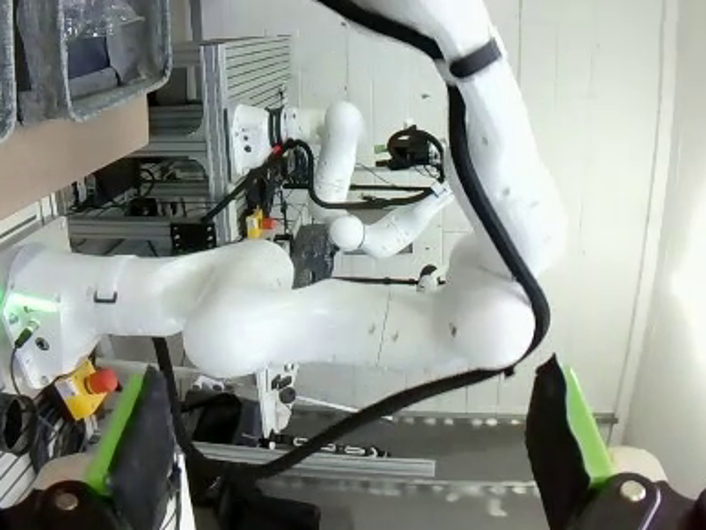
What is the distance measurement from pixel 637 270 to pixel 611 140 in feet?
2.535

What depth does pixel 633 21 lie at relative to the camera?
3.138 meters

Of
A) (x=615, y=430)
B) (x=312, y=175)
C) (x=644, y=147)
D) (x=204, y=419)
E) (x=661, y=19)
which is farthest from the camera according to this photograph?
(x=615, y=430)

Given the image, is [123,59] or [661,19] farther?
[661,19]

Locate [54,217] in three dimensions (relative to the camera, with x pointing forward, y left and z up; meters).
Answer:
(0.994, 0.478, 0.071)

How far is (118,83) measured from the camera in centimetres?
86.5

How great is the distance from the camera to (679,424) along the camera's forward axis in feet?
9.991

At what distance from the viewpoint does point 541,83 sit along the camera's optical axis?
11.002ft

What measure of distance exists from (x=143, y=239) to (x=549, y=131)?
229.1 cm

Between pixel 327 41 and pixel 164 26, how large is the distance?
8.938ft

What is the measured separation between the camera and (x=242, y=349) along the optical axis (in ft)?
2.585

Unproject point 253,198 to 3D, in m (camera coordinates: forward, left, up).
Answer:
(2.083, 0.312, 0.207)

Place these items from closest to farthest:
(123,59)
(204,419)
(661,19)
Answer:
(123,59) → (204,419) → (661,19)

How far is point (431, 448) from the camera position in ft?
13.191

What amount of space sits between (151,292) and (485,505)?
3.236 m

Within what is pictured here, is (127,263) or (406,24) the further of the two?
(127,263)

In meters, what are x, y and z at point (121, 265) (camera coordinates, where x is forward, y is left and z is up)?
(0.882, 0.317, -0.003)

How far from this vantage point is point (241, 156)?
6.619 feet

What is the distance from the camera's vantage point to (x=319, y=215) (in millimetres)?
2119

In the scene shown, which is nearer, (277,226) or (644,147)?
(277,226)

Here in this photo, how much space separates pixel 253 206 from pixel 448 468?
7.960ft

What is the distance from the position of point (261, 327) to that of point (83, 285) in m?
0.273

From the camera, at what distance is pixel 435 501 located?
3648 millimetres
